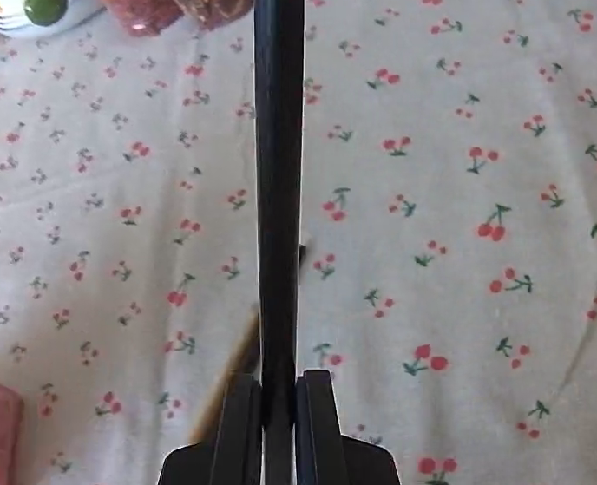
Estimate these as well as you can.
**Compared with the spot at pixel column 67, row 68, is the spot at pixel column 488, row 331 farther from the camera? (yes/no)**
No

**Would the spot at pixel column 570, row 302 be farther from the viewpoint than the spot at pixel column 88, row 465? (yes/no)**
No

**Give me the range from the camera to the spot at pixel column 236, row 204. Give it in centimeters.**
The camera is separated from the spot at pixel column 236, row 204 by 32.4 centimetres.

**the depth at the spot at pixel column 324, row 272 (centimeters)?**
The spot at pixel column 324, row 272 appears at a camera distance of 28.6 centimetres.

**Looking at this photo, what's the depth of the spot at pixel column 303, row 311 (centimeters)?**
The spot at pixel column 303, row 311 appears at a camera distance of 27.9 centimetres.

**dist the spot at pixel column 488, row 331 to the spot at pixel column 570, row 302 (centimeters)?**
From the spot at pixel column 488, row 331 to the spot at pixel column 570, row 302 it is 3.5 centimetres.

